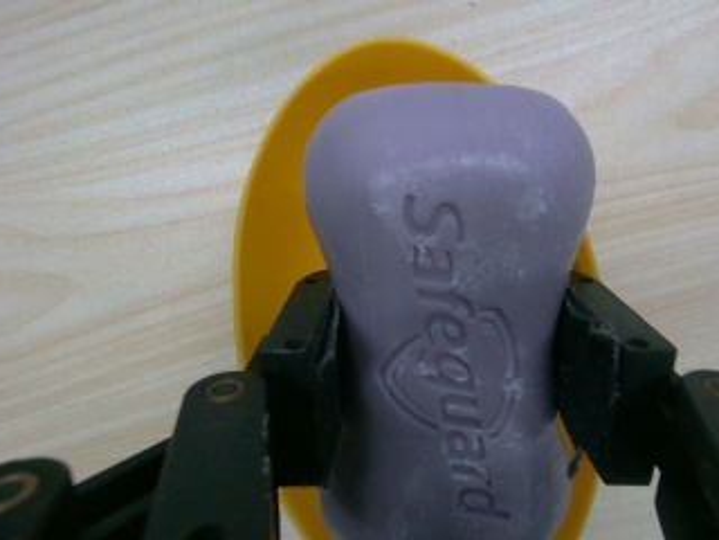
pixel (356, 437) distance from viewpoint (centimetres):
8.0
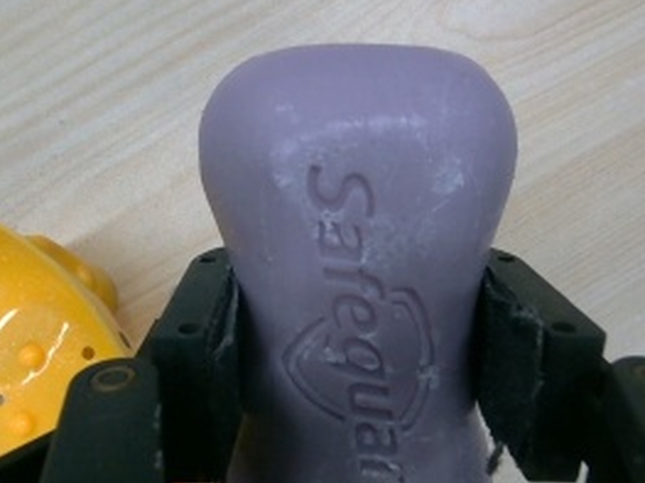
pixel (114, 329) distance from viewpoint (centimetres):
14.0
